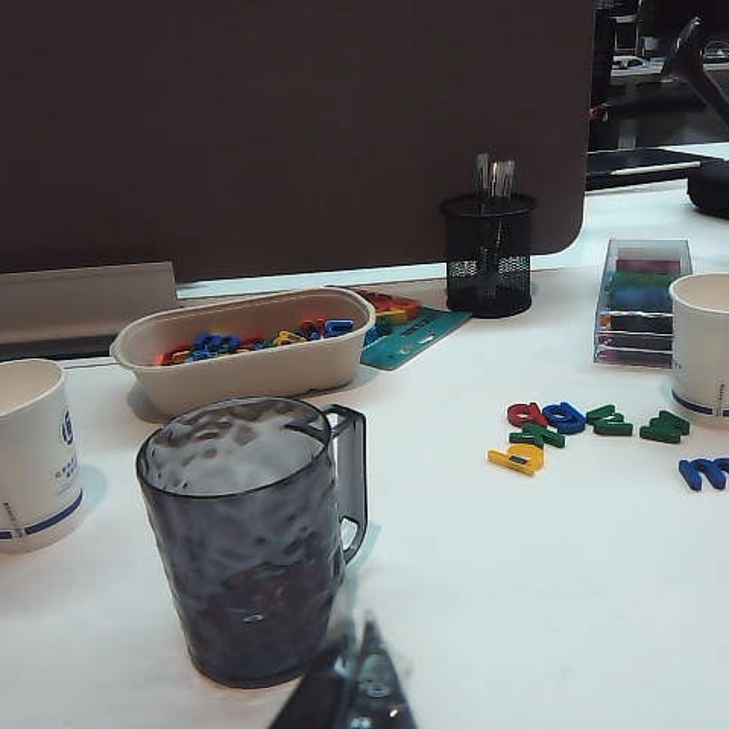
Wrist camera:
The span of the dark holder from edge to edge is 3.0 inches.
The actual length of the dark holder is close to 4.3 inches.
